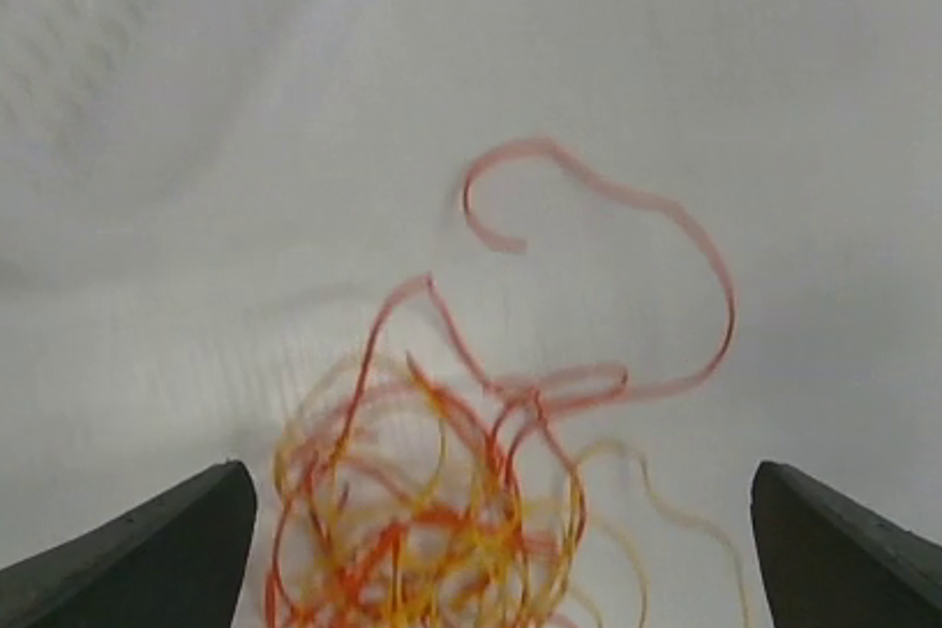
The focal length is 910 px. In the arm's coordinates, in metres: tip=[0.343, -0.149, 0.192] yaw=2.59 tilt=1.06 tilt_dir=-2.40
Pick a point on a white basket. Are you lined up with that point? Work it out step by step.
White basket: at (19, 28)
Where the gripper would land if lowered vertically: (240, 491)
Offset right in the picture ≈ -0.072 m
Offset up in the picture ≈ 0.144 m
Picture right, in the arm's axes = (cos(yaw), sin(yaw)) = (cos(2.59), sin(2.59)) = (-0.852, 0.524)
Picture up, in the arm's axes = (-sin(yaw), cos(yaw)) = (-0.524, -0.852)
Move = offset right × picture right + offset up × picture up = -0.072 × (-0.852, 0.524) + 0.144 × (-0.524, -0.852) = (-0.014, -0.160) m
New position = tip + move = (0.343, -0.149) + (-0.014, -0.160) = (0.329, -0.309) m
Distance to move = √((-0.014)² + (-0.160)²) = 0.161 m
Lined up (within 0.02 m)? 0.161 ≥ 0.02, so no
